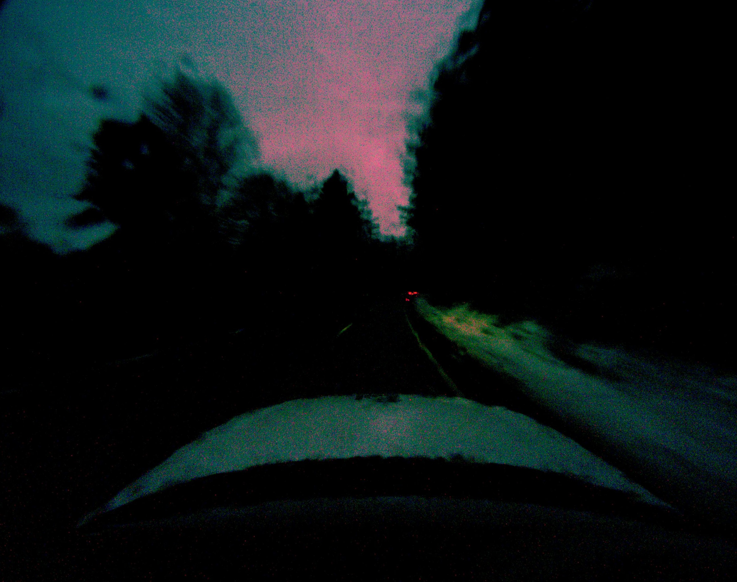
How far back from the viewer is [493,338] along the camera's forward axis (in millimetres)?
8478

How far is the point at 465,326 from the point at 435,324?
45.5 inches

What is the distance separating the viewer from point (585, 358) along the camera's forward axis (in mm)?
4864

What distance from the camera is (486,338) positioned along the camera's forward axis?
851 cm

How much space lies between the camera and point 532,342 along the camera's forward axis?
22.2ft

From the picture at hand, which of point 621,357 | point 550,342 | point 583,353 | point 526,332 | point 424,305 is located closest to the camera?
point 621,357

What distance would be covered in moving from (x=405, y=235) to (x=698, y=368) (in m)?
36.8

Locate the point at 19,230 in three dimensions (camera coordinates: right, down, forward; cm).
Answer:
(-2398, -396, 1869)

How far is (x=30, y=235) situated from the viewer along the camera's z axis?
1975 centimetres

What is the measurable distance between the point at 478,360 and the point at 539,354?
4.87 ft

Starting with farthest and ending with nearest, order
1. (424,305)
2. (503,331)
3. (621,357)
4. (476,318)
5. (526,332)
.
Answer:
1. (424,305)
2. (476,318)
3. (503,331)
4. (526,332)
5. (621,357)

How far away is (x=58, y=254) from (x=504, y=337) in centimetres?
2963

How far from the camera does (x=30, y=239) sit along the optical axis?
19501 mm

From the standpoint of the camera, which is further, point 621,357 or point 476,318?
point 476,318

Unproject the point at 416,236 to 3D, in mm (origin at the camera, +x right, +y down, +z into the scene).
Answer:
(4384, -5370, 28145)

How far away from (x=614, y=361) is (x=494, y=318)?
573 cm

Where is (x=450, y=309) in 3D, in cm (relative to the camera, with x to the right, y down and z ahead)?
(457, 118, 1631)

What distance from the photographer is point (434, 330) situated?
10.2 metres

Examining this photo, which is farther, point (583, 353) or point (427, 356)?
point (427, 356)

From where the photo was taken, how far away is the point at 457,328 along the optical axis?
10927 millimetres

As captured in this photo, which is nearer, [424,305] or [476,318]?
[476,318]

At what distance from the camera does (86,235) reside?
29.9 meters

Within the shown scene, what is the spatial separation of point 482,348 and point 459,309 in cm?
846
